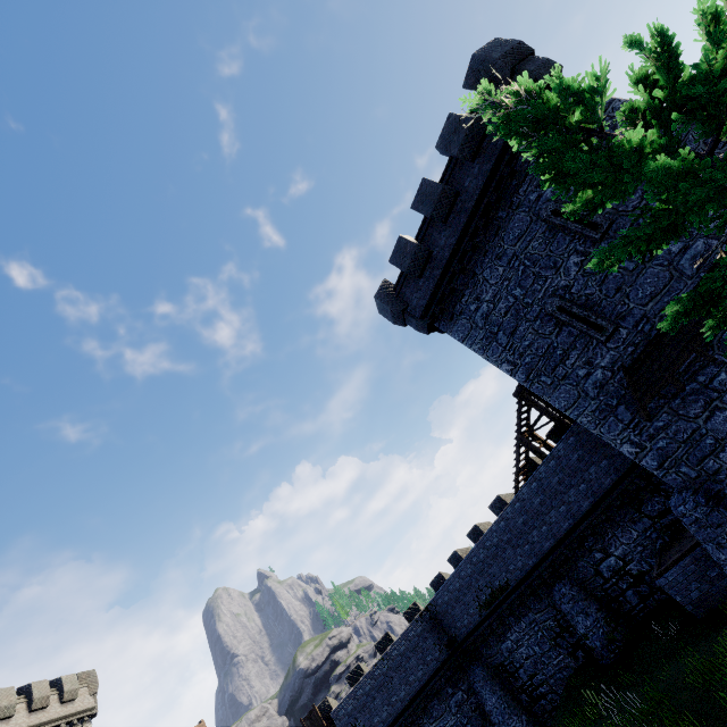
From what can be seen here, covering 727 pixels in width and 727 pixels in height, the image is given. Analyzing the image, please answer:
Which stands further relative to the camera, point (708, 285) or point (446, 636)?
point (446, 636)

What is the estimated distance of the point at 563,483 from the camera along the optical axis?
16.8m

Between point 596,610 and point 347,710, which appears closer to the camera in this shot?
point 596,610

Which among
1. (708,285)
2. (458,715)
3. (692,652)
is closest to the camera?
(708,285)

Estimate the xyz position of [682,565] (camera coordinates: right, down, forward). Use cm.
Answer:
(1113, 704, 1270)

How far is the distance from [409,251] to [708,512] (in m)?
13.9

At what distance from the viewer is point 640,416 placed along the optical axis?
1216cm

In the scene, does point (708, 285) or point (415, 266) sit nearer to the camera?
point (708, 285)

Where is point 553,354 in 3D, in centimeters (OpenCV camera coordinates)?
(722, -32, 1380)

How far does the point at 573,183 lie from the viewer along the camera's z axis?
5.61 meters

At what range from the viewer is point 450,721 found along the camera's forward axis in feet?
67.4

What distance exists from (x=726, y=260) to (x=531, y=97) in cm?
387

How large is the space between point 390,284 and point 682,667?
1737 cm

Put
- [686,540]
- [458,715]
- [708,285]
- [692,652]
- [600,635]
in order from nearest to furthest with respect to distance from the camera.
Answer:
[708,285], [692,652], [686,540], [600,635], [458,715]

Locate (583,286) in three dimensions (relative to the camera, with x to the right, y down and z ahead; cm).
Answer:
(782, -273, 1293)

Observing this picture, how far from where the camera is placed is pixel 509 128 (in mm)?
6578

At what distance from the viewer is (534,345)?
1424 centimetres

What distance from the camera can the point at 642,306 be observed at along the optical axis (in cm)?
1184

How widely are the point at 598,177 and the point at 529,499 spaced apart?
16.7m

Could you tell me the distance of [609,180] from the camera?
5.04 m

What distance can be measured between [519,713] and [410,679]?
5937mm

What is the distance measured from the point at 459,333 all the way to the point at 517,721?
67.0 feet

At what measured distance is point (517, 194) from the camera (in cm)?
1416
